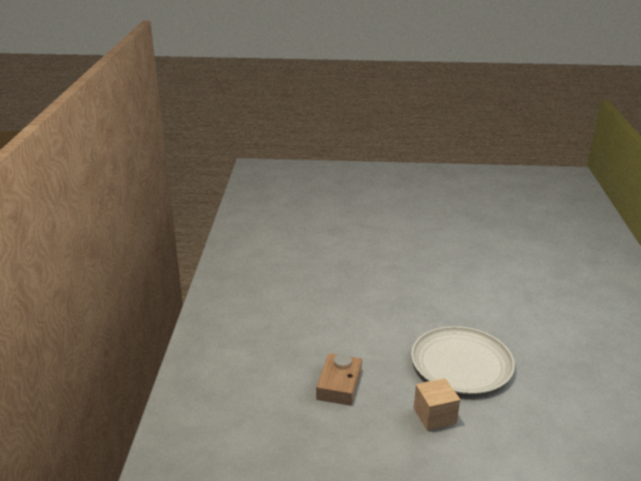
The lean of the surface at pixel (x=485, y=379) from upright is 90°.
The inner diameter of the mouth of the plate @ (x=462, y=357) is 7in.
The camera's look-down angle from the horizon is 31°.
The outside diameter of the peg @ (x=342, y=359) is 1in.
